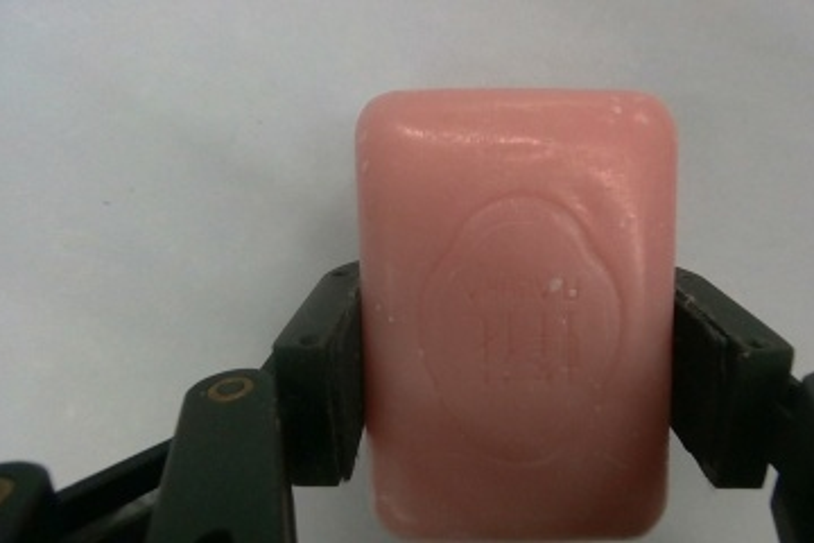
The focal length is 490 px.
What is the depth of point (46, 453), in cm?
10.8
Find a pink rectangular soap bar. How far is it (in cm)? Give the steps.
Location: (514, 179)
Edges: (365, 314), (670, 314)
Apparent size = 670 − 365 = 305 px
Physical size ≈ 4.9 cm
Depth = focal length × physical size ÷ apparent size = 490 × 4.9 ÷ 305 = 7.9 cm
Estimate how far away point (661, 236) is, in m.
0.077
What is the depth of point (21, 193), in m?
0.103
